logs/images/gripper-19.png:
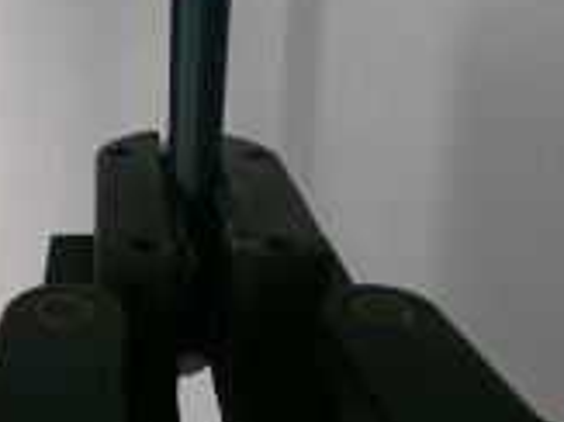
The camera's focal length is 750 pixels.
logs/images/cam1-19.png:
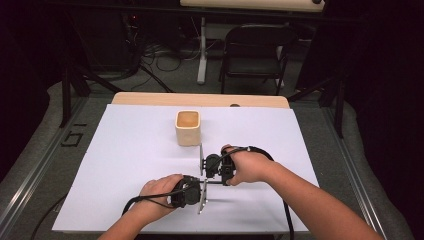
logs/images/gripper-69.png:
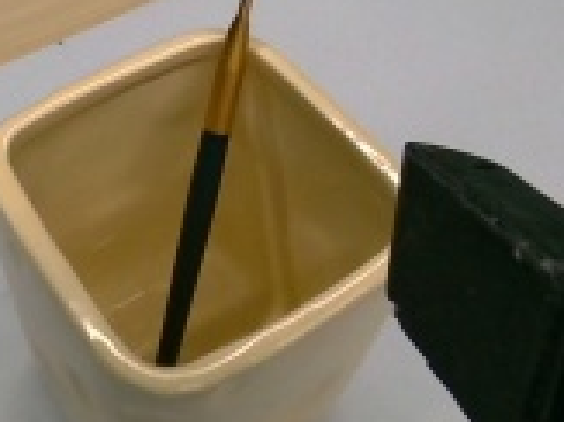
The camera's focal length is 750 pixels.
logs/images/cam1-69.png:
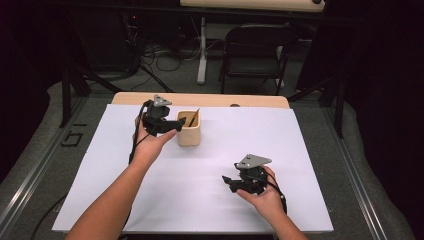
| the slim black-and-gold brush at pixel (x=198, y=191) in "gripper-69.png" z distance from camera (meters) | 0.20 |
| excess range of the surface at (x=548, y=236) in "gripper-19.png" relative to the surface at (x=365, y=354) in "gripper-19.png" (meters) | 0.06 |
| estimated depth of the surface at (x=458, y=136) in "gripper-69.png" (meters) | 0.34 |
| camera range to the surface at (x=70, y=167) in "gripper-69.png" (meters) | 0.20 |
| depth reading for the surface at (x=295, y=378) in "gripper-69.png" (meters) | 0.18 |
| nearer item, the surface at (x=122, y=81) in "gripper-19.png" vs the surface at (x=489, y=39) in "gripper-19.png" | surface at (x=489, y=39) in "gripper-19.png" |
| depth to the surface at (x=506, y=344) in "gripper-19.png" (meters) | 0.13 |
